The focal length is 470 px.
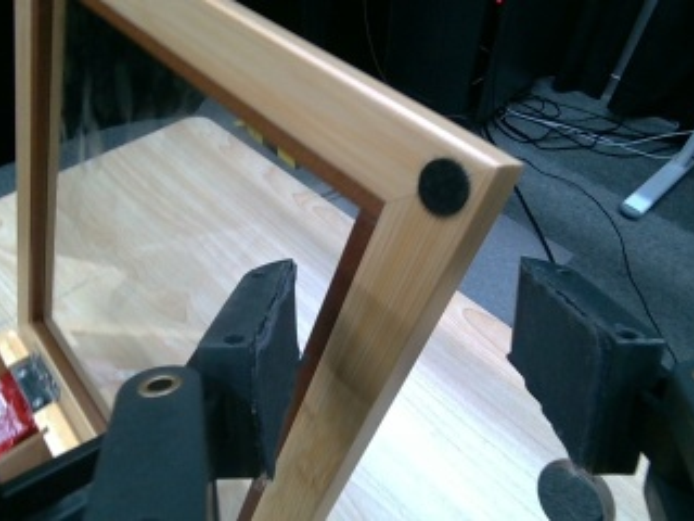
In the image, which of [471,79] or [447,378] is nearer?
[447,378]

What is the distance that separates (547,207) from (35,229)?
1.437 m

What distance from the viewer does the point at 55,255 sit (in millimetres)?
248

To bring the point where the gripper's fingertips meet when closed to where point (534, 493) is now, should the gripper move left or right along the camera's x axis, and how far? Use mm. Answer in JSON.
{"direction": "right", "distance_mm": 110}

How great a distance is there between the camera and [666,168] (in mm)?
1523

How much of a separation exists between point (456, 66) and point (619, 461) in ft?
5.094

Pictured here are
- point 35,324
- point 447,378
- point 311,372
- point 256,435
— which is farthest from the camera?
point 447,378

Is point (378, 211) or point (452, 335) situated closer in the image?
point (378, 211)

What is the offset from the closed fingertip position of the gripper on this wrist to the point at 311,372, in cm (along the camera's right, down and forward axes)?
(-2.1, 1.7, -1.3)

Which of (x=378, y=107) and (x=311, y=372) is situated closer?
(x=378, y=107)

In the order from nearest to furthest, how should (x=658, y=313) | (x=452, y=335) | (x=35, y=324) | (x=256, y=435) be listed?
(x=256, y=435) < (x=35, y=324) < (x=452, y=335) < (x=658, y=313)

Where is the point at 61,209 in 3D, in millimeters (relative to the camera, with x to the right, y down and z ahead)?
(-136, -24, 230)

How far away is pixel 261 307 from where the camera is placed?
79mm

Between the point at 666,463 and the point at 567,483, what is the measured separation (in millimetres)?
294

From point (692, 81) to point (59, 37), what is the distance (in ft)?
6.583

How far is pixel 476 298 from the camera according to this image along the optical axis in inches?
47.55

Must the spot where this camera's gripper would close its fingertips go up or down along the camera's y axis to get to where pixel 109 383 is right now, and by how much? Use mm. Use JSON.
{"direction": "down", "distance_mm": 52}

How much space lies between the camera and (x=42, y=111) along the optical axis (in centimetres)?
20.8

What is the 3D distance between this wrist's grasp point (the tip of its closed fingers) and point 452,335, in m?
0.286

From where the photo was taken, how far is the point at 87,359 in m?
0.244

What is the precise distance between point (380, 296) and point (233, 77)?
0.174ft

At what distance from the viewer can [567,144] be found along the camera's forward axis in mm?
1656

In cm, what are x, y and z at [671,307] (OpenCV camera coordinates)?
(85.0, 12.3, 119.4)

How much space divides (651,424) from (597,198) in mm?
1610

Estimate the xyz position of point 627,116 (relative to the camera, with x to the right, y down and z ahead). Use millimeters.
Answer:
(1085, -557, 1767)

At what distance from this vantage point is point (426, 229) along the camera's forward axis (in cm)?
7.5

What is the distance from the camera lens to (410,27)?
4.714 ft
